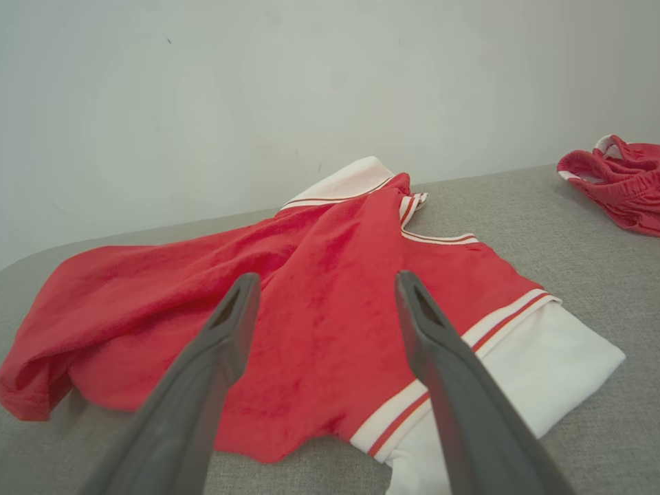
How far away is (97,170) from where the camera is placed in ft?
2.231

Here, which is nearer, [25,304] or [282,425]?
[282,425]

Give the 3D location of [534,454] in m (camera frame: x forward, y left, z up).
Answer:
(0.057, -0.038, -0.038)

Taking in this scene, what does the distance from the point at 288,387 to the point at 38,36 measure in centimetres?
74.7

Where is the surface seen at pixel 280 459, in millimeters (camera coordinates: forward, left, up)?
(174, 27, -115)

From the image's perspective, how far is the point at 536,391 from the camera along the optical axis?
167 millimetres

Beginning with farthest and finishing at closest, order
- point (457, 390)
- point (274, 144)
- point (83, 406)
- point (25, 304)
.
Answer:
point (274, 144), point (25, 304), point (83, 406), point (457, 390)

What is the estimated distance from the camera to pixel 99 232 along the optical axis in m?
0.749

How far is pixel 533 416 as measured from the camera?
0.159 m

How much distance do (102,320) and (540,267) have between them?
0.326 metres

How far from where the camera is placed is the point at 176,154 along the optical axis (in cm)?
64.5

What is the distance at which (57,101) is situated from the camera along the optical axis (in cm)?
62.6

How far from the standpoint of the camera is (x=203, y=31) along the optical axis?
543 mm

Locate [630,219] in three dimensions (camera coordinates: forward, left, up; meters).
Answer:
(0.275, -0.257, 0.024)

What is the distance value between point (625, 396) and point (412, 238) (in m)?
0.192

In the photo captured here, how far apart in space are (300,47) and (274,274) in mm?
414

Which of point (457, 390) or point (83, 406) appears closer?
point (457, 390)

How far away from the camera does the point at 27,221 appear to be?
0.763m

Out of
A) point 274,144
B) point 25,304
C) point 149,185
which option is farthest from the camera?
point 149,185

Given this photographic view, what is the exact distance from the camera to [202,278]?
0.886ft

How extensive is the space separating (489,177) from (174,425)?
455mm

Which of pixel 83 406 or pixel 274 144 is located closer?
pixel 83 406

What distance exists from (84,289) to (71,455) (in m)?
0.126
